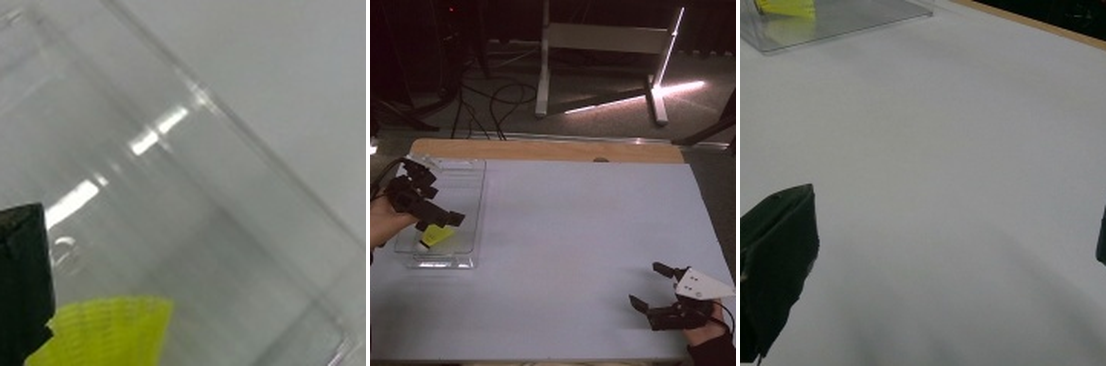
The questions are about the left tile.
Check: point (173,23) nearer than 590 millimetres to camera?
yes
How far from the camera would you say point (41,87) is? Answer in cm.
Somewhere near 26.6 centimetres.
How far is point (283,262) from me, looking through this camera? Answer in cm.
Close to 23.9 centimetres.
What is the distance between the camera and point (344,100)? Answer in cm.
The camera is 26.9 centimetres from point (344,100).
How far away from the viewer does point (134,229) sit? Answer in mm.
It's about 244 millimetres away.
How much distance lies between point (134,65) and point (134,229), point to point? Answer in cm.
Estimated: 9.2 centimetres.
